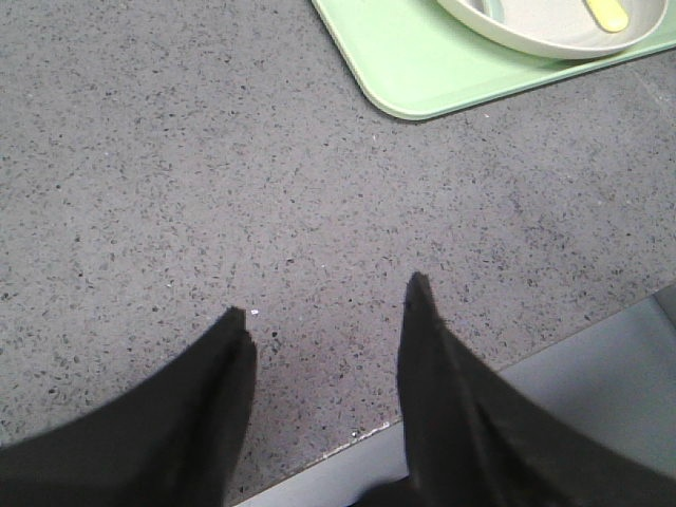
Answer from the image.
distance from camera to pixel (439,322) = 11 cm
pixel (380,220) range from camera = 30 cm
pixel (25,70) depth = 30 cm
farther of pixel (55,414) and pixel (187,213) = pixel (187,213)
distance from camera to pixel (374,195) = 31 cm
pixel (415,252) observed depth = 30 cm
